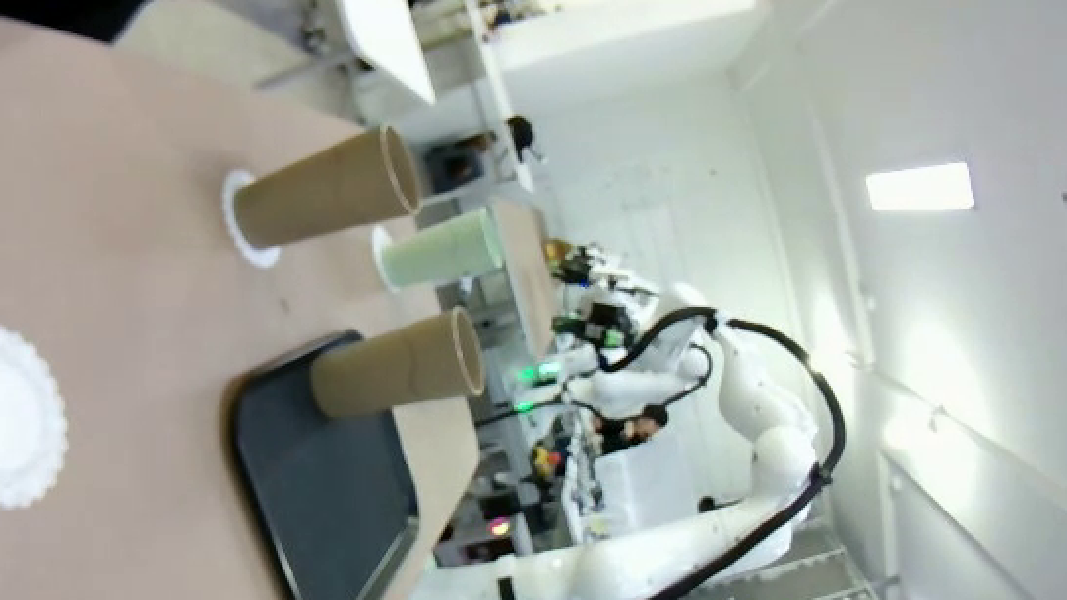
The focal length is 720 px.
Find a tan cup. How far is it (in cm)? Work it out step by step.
Pixel: (424, 360)
Edges: (312, 378), (479, 349)
Size in pixels = √((479 − 312)² + (378 − 349)²) = 169 px
True size ≈ 17.0 cm
Depth = focal length × true size ÷ size in pixels = 720 × 17.0 ÷ 169 = 72.4 cm
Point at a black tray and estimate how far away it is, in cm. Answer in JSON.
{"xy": [327, 486], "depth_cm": 68.7}
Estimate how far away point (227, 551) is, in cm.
51.0
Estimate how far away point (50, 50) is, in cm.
40.9
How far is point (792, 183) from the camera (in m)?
4.316
